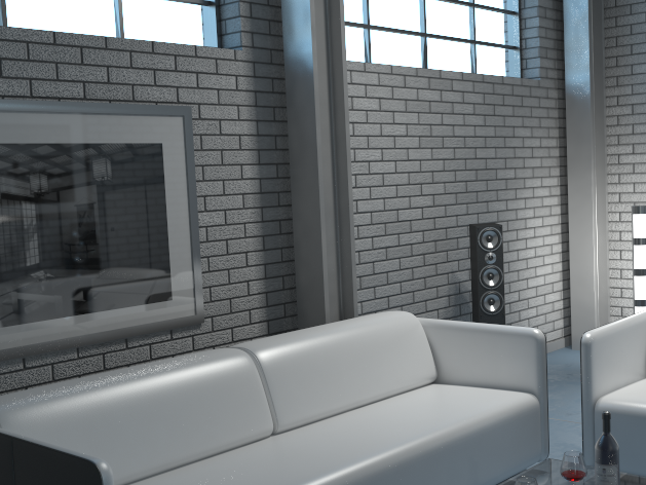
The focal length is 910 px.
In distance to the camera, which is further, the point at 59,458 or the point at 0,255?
the point at 0,255

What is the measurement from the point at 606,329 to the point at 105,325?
217 cm

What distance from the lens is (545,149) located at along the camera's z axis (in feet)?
21.5

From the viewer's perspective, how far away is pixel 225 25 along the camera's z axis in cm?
459

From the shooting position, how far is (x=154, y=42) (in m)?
4.15

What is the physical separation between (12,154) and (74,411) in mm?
1160

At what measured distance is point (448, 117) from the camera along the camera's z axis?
18.7ft

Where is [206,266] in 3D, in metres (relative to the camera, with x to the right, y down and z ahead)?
(-0.55, 0.11, 4.38)

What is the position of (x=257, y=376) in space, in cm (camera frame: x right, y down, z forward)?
(-26, 53, 360)

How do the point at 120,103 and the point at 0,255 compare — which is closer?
the point at 0,255

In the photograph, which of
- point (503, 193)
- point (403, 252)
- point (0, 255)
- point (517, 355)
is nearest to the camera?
point (0, 255)

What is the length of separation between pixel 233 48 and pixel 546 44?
292 centimetres

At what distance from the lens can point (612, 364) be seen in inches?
155

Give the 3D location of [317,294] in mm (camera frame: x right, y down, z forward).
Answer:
(-24, 258, 4548)

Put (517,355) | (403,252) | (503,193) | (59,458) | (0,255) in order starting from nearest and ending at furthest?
(59,458)
(0,255)
(517,355)
(403,252)
(503,193)

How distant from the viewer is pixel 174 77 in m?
4.23

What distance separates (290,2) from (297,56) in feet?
0.86

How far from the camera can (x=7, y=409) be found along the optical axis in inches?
116

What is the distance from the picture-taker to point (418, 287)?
5.52 m

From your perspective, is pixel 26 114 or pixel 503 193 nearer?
pixel 26 114

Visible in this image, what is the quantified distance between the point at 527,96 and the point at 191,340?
10.7 ft

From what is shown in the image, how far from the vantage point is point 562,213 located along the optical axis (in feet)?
22.2

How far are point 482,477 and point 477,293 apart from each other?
6.11 feet
